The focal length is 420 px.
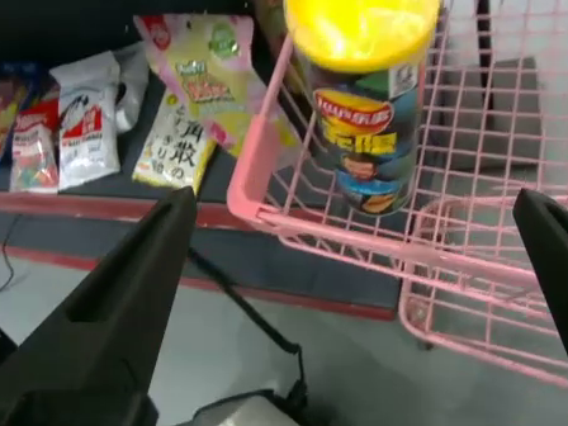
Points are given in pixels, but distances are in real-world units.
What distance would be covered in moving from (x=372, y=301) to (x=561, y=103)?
691 mm

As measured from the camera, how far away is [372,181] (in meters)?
0.301

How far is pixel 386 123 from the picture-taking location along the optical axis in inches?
8.85

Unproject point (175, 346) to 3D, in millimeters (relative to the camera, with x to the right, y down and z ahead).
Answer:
(-283, 354, 1128)

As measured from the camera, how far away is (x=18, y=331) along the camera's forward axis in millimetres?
1439

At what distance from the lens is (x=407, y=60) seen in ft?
0.595

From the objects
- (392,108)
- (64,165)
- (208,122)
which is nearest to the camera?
(392,108)

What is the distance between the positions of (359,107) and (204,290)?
3.224 feet

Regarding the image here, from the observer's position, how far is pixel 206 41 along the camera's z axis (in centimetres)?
43.0

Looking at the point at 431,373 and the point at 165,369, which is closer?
the point at 431,373

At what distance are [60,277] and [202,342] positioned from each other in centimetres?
62.0

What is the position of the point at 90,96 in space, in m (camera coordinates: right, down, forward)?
(-0.318, -0.192, 0.723)

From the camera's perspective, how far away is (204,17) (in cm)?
42.5

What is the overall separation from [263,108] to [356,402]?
2.516 feet

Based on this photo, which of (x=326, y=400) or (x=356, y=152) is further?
(x=326, y=400)

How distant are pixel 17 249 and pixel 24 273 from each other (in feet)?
0.375

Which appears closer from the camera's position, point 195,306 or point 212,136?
point 212,136

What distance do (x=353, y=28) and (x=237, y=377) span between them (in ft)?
3.195

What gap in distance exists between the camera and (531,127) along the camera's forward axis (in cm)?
93.8

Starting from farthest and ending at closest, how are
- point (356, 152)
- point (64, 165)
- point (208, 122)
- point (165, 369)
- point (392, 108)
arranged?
1. point (165, 369)
2. point (64, 165)
3. point (208, 122)
4. point (356, 152)
5. point (392, 108)

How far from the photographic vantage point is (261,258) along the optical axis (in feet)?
3.250

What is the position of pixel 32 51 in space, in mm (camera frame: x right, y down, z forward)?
(-503, -326, 891)

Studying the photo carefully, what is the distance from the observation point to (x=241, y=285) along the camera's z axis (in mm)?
996
